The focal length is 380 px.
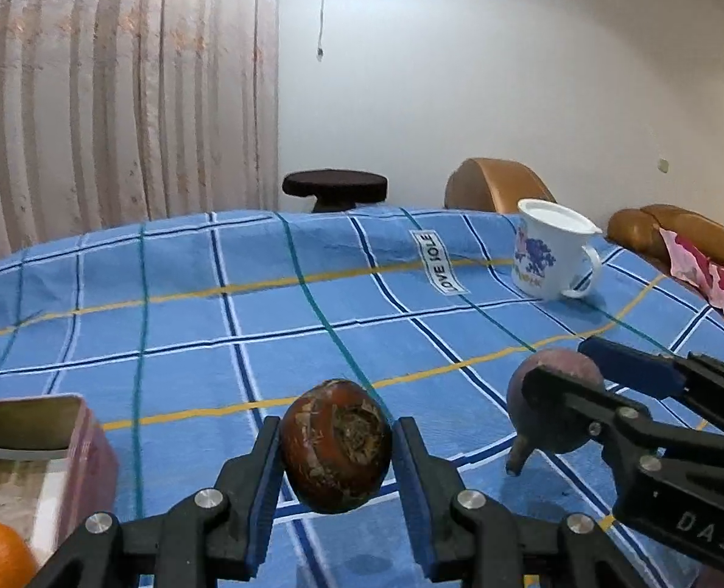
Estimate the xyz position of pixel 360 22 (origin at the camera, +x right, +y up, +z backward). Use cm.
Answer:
(3.0, 184.1, -204.5)

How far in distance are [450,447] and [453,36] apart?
8.561 feet

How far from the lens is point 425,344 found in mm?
297

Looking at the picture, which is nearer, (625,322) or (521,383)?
(521,383)

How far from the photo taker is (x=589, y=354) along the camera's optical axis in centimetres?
16.3

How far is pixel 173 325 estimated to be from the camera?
0.960 ft

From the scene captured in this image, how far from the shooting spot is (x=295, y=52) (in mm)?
2166

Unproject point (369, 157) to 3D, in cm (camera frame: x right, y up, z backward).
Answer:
(6.0, 94.4, -247.9)

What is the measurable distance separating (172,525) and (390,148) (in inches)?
102.58

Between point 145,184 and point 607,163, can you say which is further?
point 607,163

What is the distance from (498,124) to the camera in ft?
7.29

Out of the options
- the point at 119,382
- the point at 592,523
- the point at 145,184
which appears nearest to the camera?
the point at 592,523

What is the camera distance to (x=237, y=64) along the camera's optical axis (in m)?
1.76

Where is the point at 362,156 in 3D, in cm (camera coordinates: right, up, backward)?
(1.0, 95.7, -247.7)

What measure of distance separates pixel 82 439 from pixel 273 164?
250.3 centimetres

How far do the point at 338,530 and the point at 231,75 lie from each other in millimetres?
2197

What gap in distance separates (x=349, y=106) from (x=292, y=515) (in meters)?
2.59

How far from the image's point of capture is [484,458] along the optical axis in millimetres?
194

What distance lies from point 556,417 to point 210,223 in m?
0.36

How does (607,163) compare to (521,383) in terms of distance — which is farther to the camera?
(607,163)

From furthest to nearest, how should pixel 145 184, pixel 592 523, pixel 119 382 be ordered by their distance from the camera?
1. pixel 145 184
2. pixel 119 382
3. pixel 592 523

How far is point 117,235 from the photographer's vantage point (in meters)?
0.34

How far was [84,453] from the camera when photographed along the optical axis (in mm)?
125
